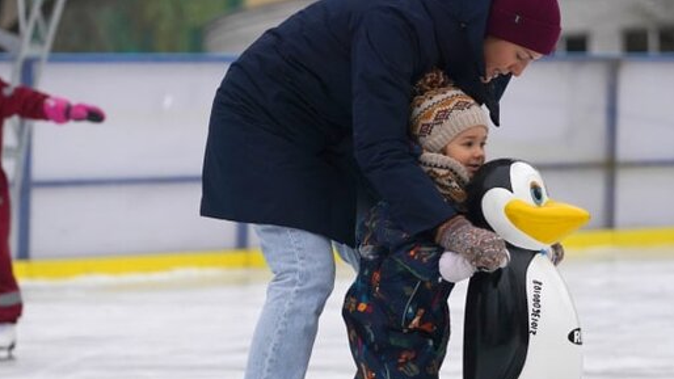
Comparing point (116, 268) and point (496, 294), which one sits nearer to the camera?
point (496, 294)

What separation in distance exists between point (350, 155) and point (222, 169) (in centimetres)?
32

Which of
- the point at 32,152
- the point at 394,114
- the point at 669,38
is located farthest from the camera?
the point at 669,38

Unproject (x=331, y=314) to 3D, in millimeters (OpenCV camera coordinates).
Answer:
(-29, 605, 23284)

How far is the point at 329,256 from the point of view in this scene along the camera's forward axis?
10962 millimetres

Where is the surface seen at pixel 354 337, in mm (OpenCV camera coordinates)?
(42, 349, 11299)

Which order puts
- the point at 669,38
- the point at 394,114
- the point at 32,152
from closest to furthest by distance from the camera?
the point at 394,114 < the point at 32,152 < the point at 669,38

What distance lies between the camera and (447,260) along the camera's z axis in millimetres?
10592

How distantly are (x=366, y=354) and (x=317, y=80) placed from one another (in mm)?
668

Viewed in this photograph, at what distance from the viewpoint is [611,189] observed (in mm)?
34133

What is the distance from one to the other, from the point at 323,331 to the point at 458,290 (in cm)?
432

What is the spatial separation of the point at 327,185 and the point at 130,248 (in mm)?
18332

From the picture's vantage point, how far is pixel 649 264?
30211 mm

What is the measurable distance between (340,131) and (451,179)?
1.05ft

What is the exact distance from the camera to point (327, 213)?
36.3 ft

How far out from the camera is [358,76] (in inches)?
414

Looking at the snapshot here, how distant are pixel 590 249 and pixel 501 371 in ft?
72.0

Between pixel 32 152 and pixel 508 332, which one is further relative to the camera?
pixel 32 152

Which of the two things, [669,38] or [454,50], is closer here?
[454,50]

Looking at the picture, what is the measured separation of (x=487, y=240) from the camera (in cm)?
1045

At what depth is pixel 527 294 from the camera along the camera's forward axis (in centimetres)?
1115

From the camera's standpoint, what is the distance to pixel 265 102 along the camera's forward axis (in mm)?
11007

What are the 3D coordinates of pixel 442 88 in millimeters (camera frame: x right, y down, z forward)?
(240, -230, 10928)
